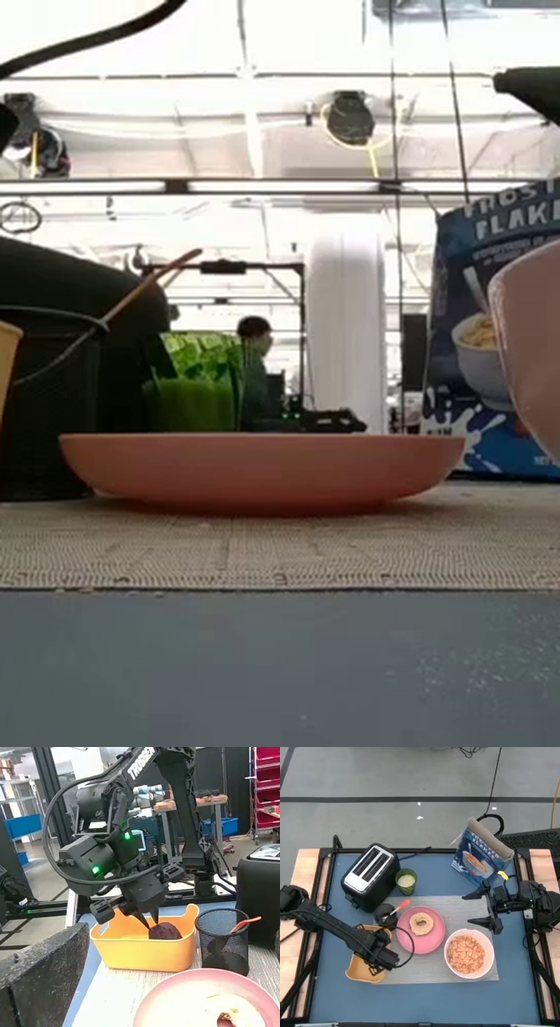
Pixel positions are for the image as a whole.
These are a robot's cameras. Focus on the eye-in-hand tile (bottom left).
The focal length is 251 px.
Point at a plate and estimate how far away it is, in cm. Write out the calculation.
Position in the image: (205, 1000)
Edges: (144, 997), (271, 997)
Apparent size = 271 - 144 = 127 px
Real size ≈ 17.7 cm
Depth = focal length * real size / apparent size = 251 * 17.7 / 127 = 35.0 cm
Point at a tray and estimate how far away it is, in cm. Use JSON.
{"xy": [143, 944], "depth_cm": 43.4}
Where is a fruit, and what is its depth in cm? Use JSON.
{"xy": [165, 931], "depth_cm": 47.8}
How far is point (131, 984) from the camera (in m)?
0.440
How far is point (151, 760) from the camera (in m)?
0.447
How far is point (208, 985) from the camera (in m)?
0.387
